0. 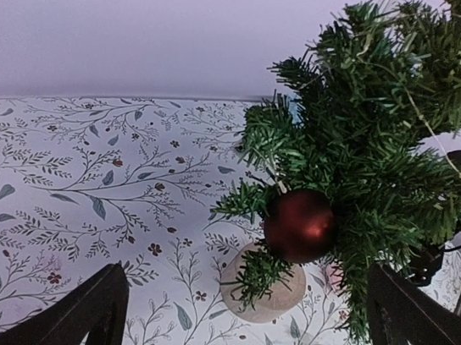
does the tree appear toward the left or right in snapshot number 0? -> right
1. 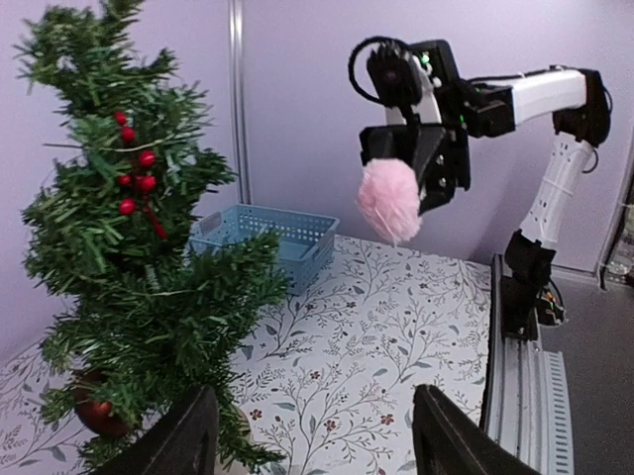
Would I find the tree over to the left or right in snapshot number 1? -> left
